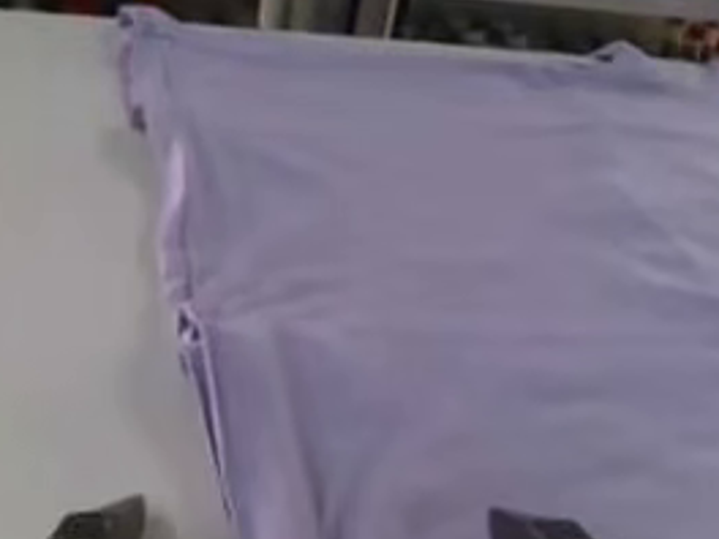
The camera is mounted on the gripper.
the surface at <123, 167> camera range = 15.3in.
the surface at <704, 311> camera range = 15.0in.
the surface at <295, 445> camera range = 10.3in.
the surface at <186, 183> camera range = 14.7in.
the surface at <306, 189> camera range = 15.8in.
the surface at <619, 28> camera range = 59.5in.
